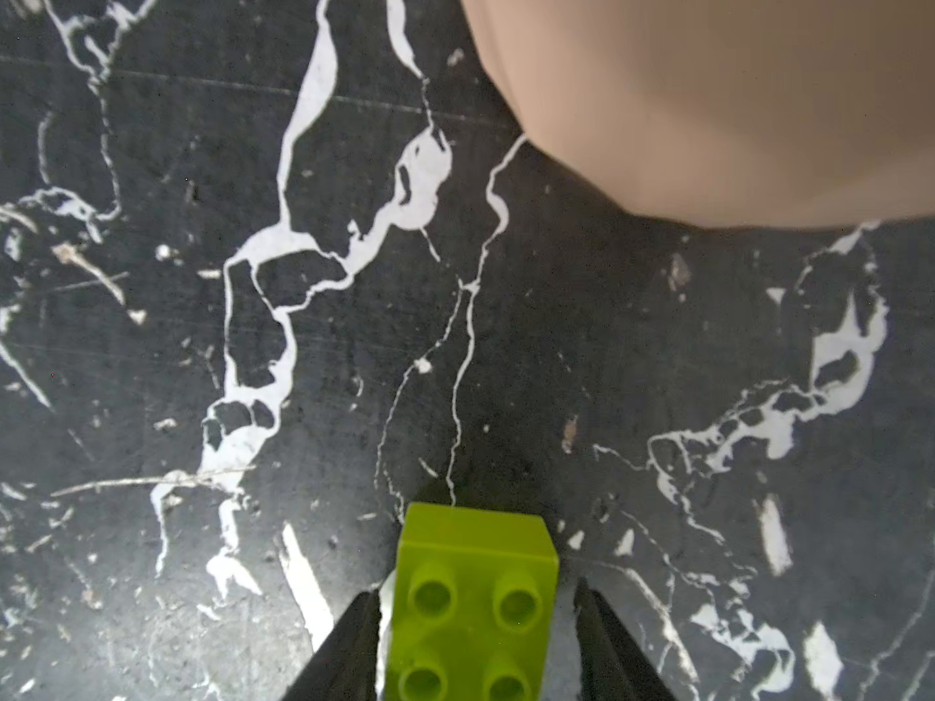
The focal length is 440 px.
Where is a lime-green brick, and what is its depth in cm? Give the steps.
Location: (479, 563)
Endpoints: (392, 626), (547, 642)
Size in pixels = sqrt((547 - 392)^2 + (642 - 626)^2) = 156 px
Physical size ≈ 3.0 cm
Distance = focal length * physical size / size in pixels = 440 * 3.0 / 156 = 8.5 cm
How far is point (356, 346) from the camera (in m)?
0.102
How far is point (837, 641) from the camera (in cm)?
11.5
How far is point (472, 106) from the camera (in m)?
0.099
